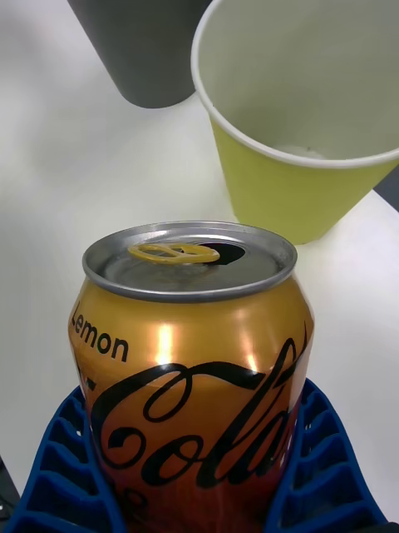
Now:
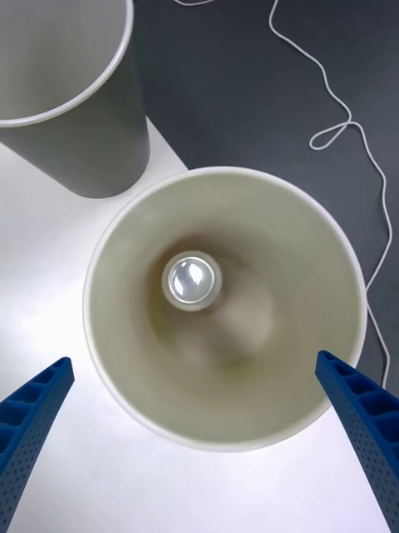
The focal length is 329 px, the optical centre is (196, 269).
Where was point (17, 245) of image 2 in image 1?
[85, 157]
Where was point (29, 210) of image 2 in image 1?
[96, 128]
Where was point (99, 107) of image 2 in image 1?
out of view
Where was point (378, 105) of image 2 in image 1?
out of view
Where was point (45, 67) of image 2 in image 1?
out of view
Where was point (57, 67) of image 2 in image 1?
out of view
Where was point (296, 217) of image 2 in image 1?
out of view
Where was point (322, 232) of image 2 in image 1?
out of view
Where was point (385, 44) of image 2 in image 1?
out of view
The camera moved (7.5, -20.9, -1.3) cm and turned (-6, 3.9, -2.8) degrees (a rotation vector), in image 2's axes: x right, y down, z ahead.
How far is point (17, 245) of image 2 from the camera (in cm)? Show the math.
Match in image 1: (85, 157)
Lens distortion: small
With the camera's turn undone = (85, 157) rotated by (6, -3.9, 2.8) degrees = (61, 107)
Shift in y = 107 - 245 = -138 px
Pixels from centre = 107 - 269 = -162 px
Depth = (focal length * move down - pixels from centre * move ahead) / shift = (329 * (-20.9) - (-162) * (-1.3)) / (-138) = (-6876.1 - 210.6) / (-138) = -7086.7 / (-138) = 51.4 cm
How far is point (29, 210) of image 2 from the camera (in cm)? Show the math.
Match in image 1: (96, 128)
Lens distortion: small
With the camera's turn undone = (96, 128) rotated by (6, -3.9, 2.8) degrees = (73, 75)
Shift in y = 75 - 210 = -135 px
Pixels from centre = 75 - 269 = -194 px
Depth = (focal length * move down - pixels from centre * move ahead) / shift = (329 * (-20.9) - (-194) * (-1.3)) / (-135) = (-6876.1 - 252.2) / (-135) = -7128.3 / (-135) = 52.8 cm
